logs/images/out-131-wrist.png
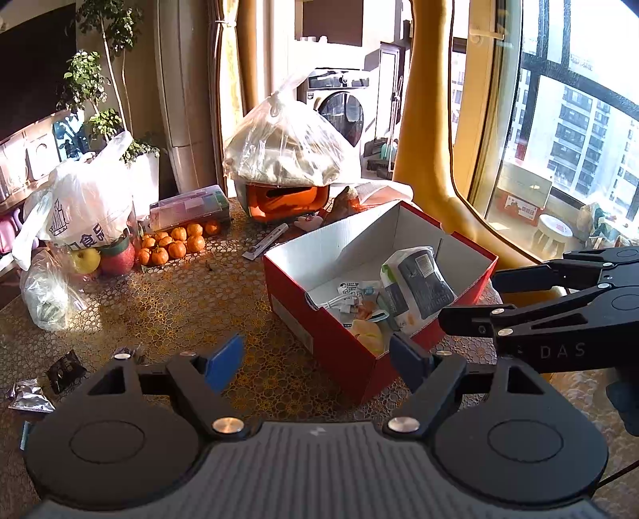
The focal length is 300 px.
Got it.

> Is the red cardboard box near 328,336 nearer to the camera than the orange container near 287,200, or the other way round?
The red cardboard box
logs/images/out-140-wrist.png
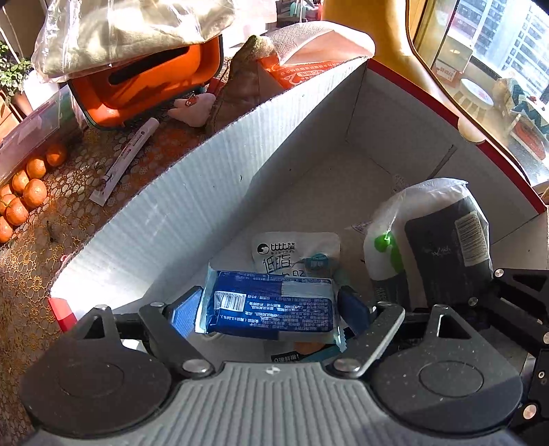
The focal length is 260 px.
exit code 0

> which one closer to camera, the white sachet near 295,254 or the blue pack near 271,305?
The blue pack
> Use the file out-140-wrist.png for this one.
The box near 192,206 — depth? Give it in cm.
14.3 centimeters
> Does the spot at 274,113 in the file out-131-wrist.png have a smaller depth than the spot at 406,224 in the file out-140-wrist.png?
Nope
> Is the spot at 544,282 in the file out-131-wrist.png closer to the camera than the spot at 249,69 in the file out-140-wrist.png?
Yep
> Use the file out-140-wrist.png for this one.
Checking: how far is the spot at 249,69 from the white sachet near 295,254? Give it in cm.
19.5 centimeters
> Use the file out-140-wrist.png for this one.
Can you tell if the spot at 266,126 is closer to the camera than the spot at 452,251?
Nope
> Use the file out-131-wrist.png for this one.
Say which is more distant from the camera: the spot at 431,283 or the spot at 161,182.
The spot at 161,182
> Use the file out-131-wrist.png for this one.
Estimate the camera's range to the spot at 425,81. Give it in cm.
58.6 centimeters
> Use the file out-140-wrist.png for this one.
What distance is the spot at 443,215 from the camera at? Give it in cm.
12.0 centimeters
